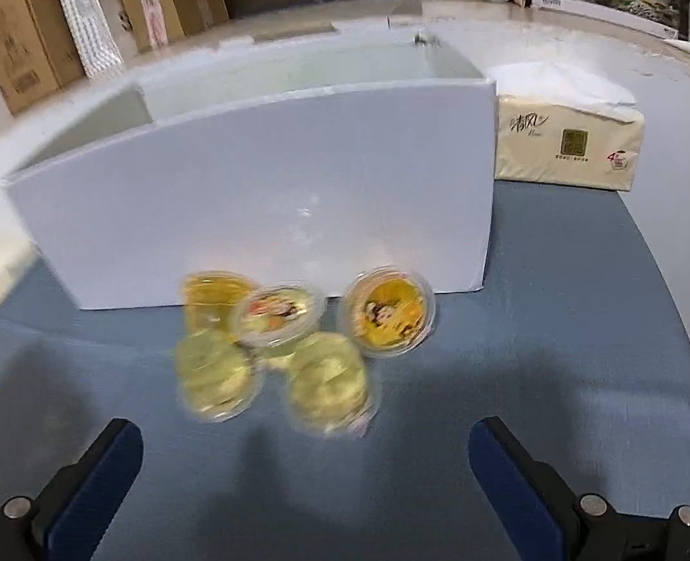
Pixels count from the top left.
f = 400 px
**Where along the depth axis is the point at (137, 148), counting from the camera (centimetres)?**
16.1 cm

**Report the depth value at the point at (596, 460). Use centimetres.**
13.6 cm

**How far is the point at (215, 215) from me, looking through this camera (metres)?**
0.188 m

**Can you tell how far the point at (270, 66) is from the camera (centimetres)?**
31.5 cm

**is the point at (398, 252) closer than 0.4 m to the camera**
Yes

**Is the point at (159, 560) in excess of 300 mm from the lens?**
No

